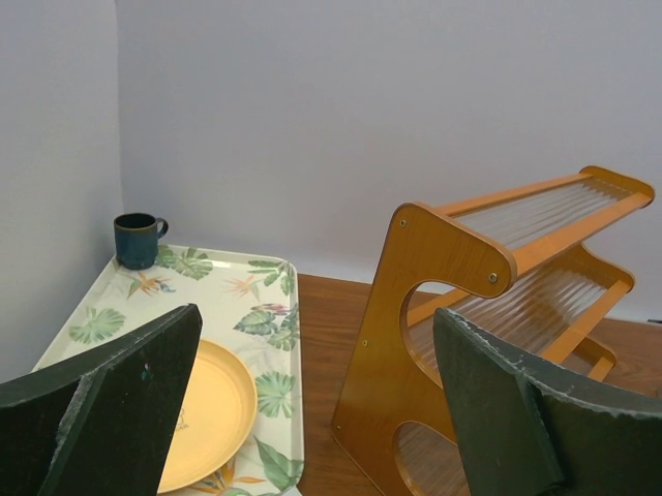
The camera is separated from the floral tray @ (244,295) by 66.5 cm.
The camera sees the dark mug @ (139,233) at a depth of 62.9 cm.
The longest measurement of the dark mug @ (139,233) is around 9.3 cm.
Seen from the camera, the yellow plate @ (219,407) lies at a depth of 46.3 cm.
